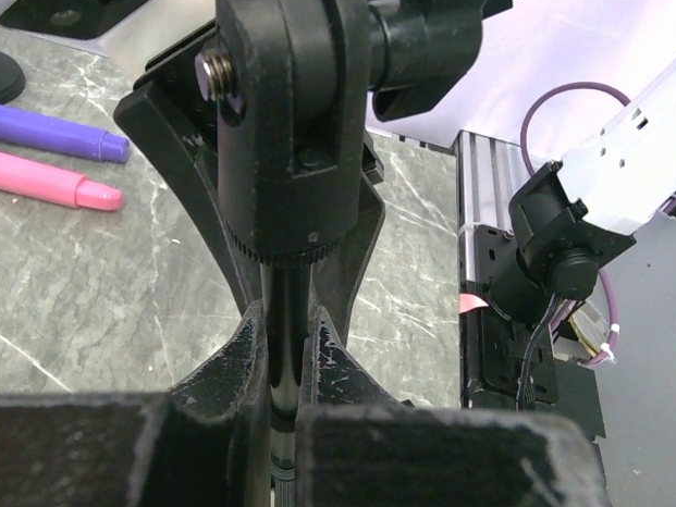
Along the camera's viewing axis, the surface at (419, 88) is 0.11 meters out.
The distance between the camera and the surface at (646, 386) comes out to 0.46 meters.
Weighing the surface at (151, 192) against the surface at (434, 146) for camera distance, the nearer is the surface at (151, 192).
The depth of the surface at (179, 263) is 0.42 meters.
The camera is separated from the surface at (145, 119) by 0.17 meters.
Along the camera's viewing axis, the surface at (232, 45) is 0.08 meters out.
